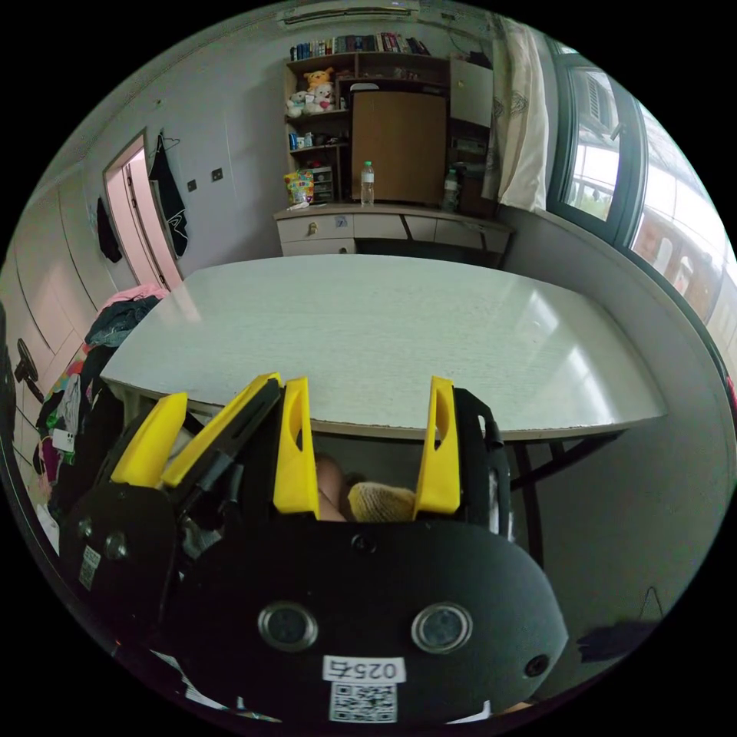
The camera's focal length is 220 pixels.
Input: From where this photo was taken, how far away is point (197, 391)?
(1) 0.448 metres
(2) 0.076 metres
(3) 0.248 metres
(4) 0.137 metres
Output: 3
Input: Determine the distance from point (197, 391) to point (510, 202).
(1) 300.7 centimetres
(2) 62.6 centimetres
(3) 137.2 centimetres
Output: 3
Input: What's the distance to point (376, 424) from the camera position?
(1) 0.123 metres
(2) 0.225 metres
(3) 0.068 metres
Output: 2
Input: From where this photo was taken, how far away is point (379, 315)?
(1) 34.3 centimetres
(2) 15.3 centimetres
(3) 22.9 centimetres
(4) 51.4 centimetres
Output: 1
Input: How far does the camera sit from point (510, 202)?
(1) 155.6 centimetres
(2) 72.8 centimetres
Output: 2
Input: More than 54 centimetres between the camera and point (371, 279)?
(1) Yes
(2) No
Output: 2
